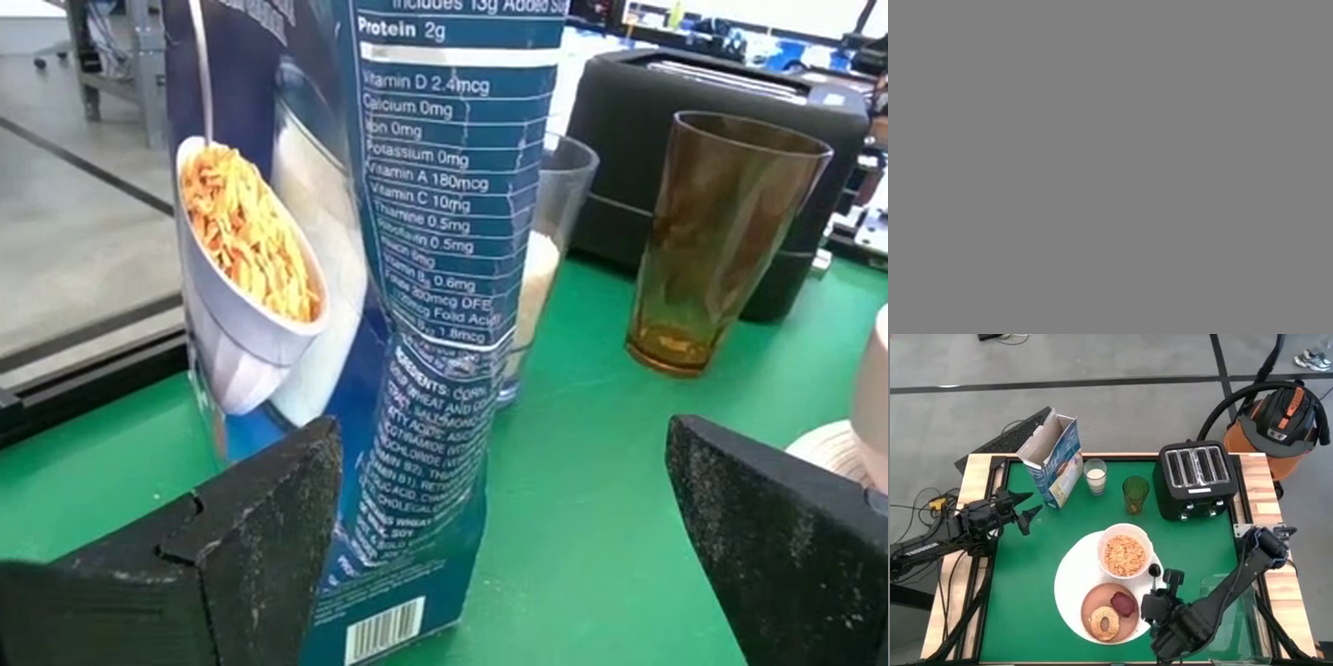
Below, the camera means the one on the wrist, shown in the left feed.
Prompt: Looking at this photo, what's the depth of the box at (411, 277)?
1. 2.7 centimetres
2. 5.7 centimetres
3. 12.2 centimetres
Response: 3

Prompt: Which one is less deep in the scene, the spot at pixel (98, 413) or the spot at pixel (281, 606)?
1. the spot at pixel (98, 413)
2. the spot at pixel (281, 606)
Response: 2

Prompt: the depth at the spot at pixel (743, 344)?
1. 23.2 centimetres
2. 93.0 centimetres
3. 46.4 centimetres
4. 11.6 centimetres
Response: 3

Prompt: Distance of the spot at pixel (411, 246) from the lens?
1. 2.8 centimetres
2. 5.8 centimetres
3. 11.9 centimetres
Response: 3

